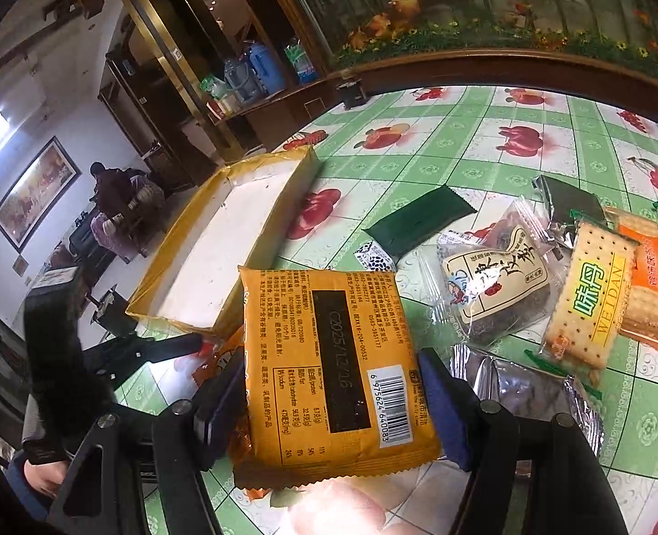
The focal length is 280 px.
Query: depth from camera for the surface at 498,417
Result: Along the camera's viewing axis, the surface at 498,417 is 0.064 m out.
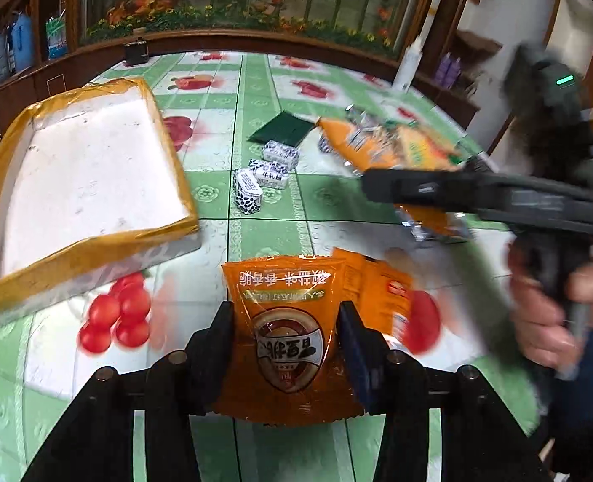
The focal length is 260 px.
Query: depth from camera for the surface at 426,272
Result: Along the camera's viewing axis, the surface at 426,272 is 0.200 m out.
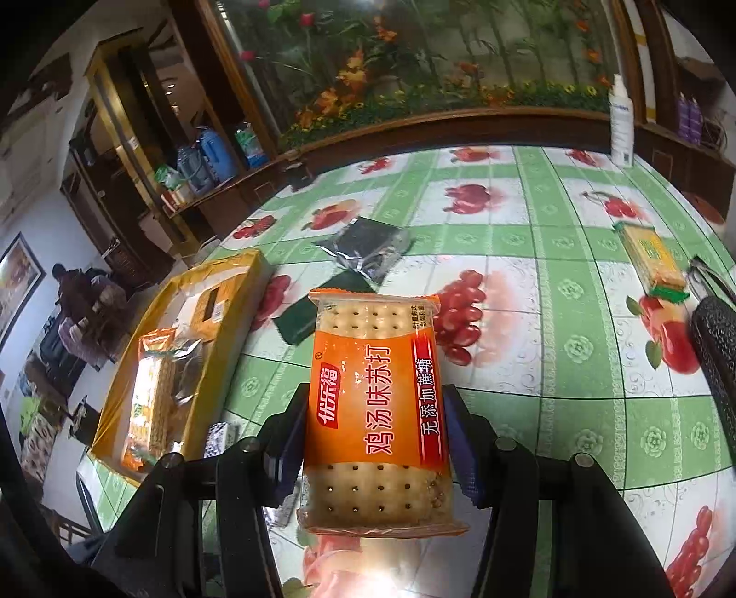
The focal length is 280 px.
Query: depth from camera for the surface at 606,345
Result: Along the camera's viewing axis, the surface at 606,345 is 0.148 m out.
